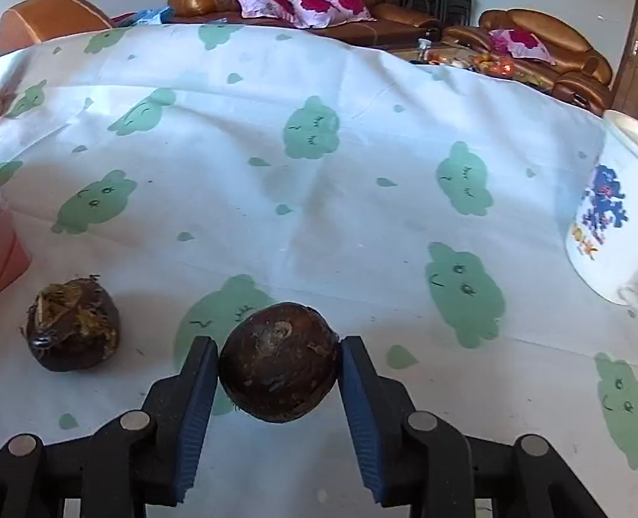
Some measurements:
In the real scene, the spot at pixel <202, 425> and the dark round fruit at <279, 362> are separated by 1.1 inches, point to point.
The scene depth at the spot at pixel <498, 88> is 11.0 inches.
The extra depth of the tablecloth at <332, 192> over the dark round fruit at <279, 362> is 5.0 inches.
From where the picture was taken, the spot at pixel <202, 425> is about 3.6 inches away.
